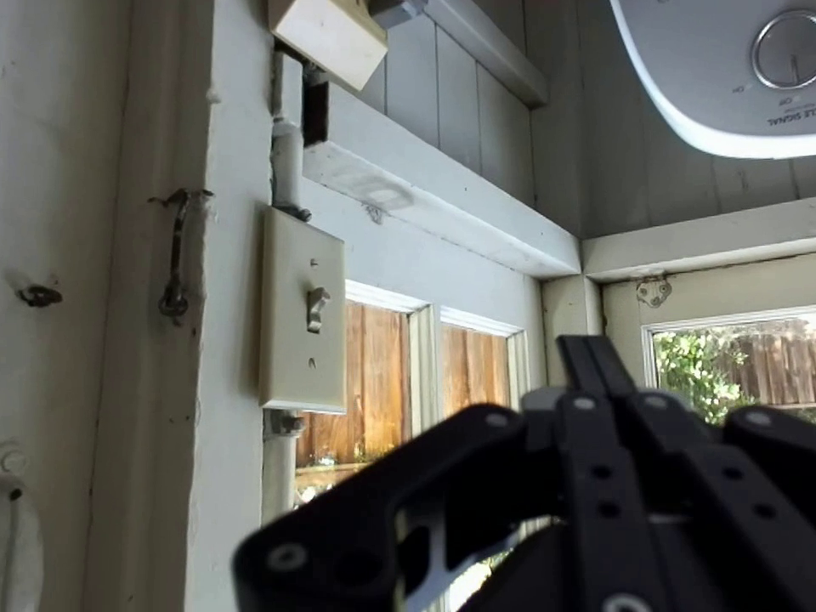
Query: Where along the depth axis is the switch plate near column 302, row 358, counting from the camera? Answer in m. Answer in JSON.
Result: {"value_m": 0.352}
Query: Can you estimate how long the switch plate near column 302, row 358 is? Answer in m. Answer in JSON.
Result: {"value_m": 0.110}
